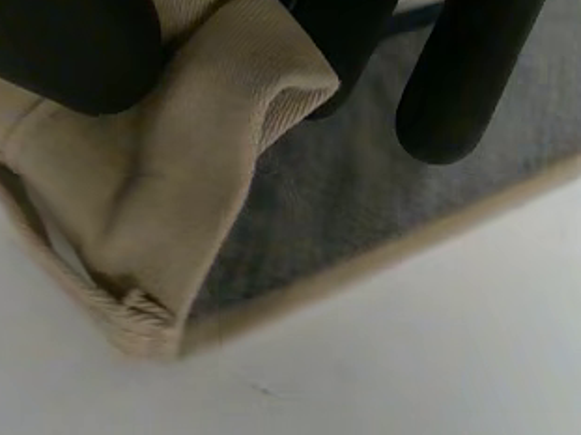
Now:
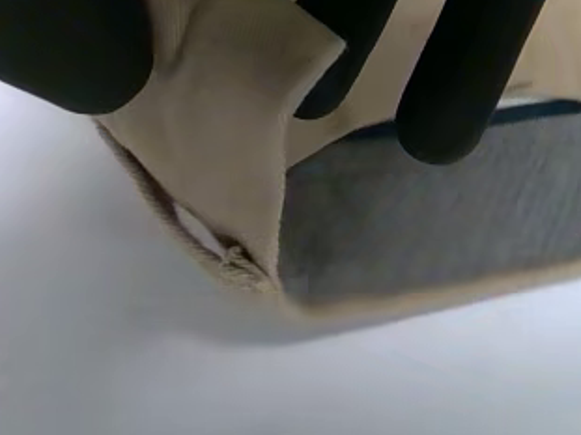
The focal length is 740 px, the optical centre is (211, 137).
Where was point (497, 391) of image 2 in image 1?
[383, 391]
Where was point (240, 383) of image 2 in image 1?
out of view
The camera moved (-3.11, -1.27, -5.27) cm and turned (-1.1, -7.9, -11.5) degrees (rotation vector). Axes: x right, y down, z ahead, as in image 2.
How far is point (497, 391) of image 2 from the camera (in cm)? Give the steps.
Same point in image 1: (383, 391)
Lens distortion: small
Without the rotation = (383, 391) rotated by (1.1, 7.9, 11.5) degrees = (437, 425)
Shift in x = 437 − 497 = -60 px
Pixels from centre = 437 − 211 = 226 px
Depth = (focal length × move right − pixels from centre × move ahead) ÷ shift = (740 × (-3.11) − 226 × (-5.27)) ÷ (-60) = (-2301.4 − (-1191.02)) ÷ (-60) = -1110.38 ÷ (-60) = 18.5 cm
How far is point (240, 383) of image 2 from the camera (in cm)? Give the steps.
Same point in image 1: out of view, so can't triangulate
Depth by eye ≈ 16.6 cm
